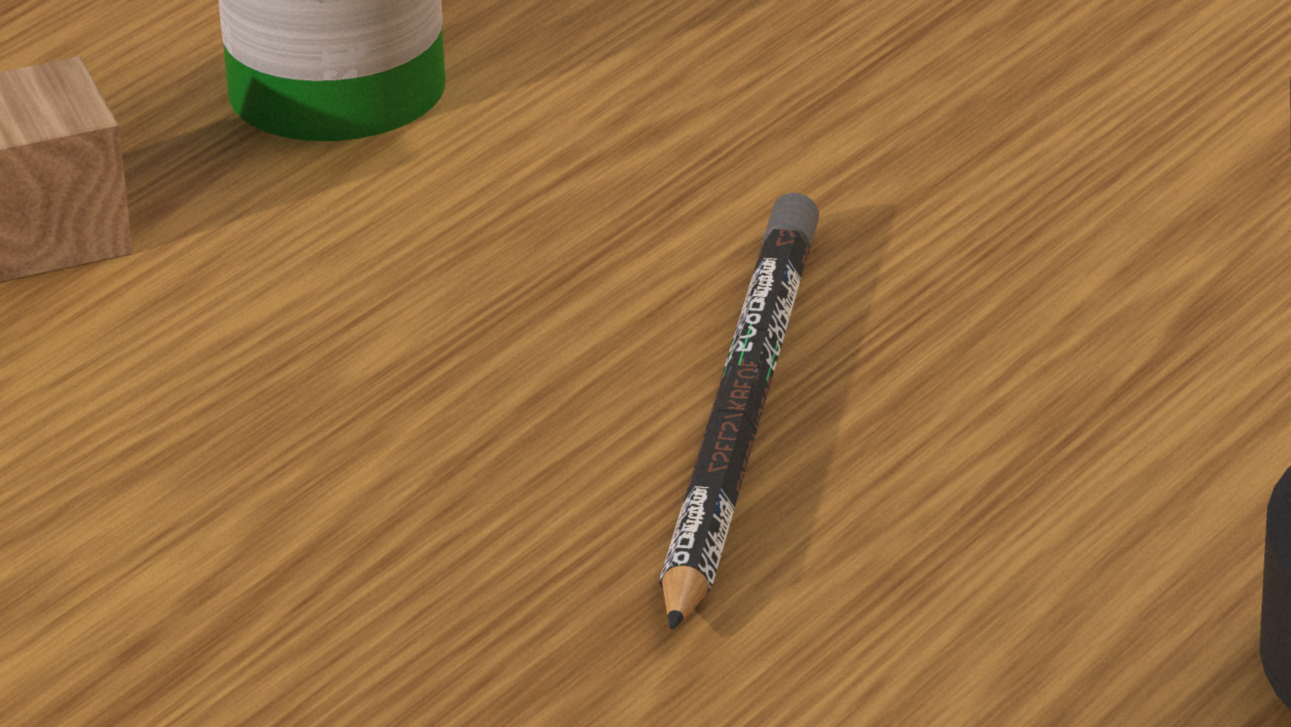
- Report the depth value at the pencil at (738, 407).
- Around 84.1 cm.
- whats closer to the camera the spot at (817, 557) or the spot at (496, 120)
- The spot at (817, 557) sits closer.
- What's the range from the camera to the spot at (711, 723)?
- Close to 77.3 cm.
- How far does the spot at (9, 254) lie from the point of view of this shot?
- The spot at (9, 254) sits about 90.2 cm away.
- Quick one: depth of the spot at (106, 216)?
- Roughly 90.6 cm.
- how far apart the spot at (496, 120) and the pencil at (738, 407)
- About 13.9 cm, straight-line.
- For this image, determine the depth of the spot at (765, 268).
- It's 88.3 cm away.
